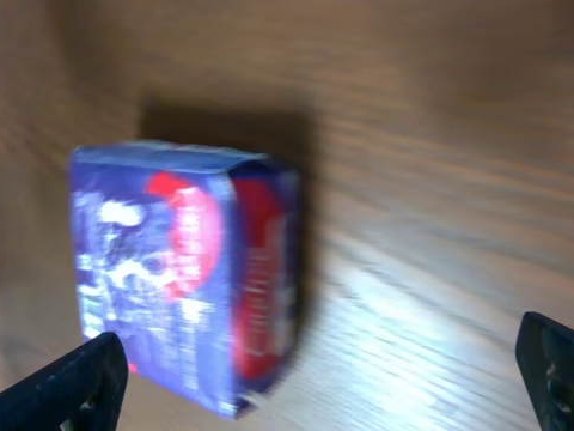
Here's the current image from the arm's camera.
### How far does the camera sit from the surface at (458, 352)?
Approx. 17.3 cm

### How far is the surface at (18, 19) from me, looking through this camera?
Approx. 31.6 cm

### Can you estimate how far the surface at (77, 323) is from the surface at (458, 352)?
Approx. 31.2 cm

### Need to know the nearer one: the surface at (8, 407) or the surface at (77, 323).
The surface at (8, 407)

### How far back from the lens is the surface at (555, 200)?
Approx. 14.3 cm

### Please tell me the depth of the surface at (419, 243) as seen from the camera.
Approx. 17.5 cm

